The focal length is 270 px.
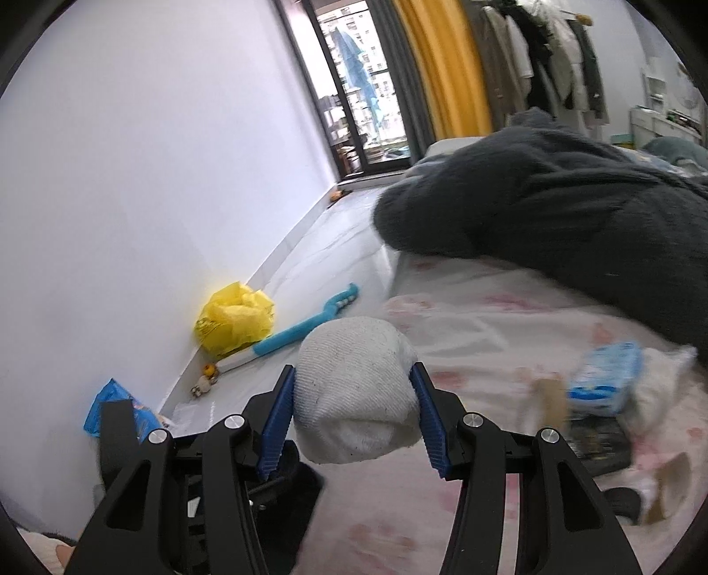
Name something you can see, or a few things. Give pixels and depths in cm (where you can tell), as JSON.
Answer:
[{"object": "white wad", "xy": [354, 394], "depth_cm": 9.7}, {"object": "blue packet", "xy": [606, 383]}, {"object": "yellow bag", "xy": [235, 321], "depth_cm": 92.7}]

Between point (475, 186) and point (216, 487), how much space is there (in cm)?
32.5

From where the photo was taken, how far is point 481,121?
133.8cm

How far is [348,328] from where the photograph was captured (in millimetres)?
125

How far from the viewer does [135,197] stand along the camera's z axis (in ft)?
2.251

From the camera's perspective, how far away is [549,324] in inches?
8.47

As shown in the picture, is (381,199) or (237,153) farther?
(237,153)

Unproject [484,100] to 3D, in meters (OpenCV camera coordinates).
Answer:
(0.832, -1.271, 1.247)

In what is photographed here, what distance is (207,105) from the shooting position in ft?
3.013

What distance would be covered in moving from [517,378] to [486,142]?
0.888ft

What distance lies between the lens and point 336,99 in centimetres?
181.2

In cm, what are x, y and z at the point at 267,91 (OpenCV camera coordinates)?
(-55.6, -133.5, 130.6)

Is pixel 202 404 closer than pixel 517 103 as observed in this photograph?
Yes

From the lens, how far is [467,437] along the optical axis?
0.221ft

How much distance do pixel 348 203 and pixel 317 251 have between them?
2.216 feet

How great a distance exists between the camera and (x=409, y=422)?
0.096 meters

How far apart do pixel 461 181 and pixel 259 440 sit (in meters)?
0.304

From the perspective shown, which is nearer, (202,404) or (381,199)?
(381,199)
